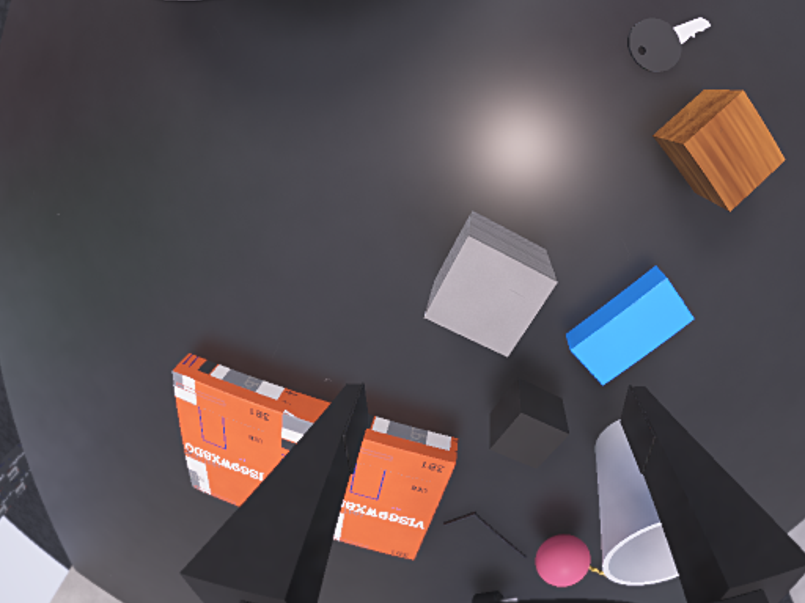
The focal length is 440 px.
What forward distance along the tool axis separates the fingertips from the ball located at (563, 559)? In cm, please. Around 6 cm forward.
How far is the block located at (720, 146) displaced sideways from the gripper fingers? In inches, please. About 4 in to the right, I think.
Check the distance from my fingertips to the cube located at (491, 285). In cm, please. About 5 cm from the cube located at (491, 285).
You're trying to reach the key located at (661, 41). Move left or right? Right, as far as I can tell.
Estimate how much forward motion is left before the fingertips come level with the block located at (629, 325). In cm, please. Around 7 cm forward.
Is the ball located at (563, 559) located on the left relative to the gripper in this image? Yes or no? No.
